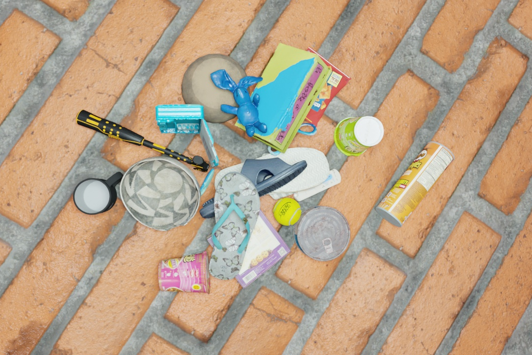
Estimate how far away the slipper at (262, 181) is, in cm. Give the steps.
Opposite edges: (199, 210), (307, 164)
Actual size parallel to the image plane: about 26.2 cm
Apparent size = sqrt((307 - 199)^2 + (210 - 164)^2) = 117 px
Focal length: about 450 px
Depth = focal length * actual size / apparent size = 450 * 26.2 / 117 = 100.8 cm
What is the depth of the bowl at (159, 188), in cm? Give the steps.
Opposite edges: (118, 193), (200, 193)
Actual size parallel to the image plane: about 18.5 cm
Apparent size = 200 - 118 = 82 px
Depth = focal length * actual size / apparent size = 450 * 18.5 / 82 = 101.5 cm
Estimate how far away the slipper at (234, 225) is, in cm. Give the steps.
Opposite edges: (239, 172), (231, 279)
Actual size parallel to the image plane: about 23.0 cm
Apparent size = sqrt((239 - 231)^2 + (279 - 172)^2) = 107 px
Depth = focal length * actual size / apparent size = 450 * 23.0 / 107 = 96.7 cm
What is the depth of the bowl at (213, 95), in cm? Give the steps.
Opposite edges: (215, 54), (215, 123)
Actual size parallel to the image plane: about 16.0 cm
Apparent size = 123 - 54 = 69 px
Depth = focal length * actual size / apparent size = 450 * 16.0 / 69 = 104.3 cm
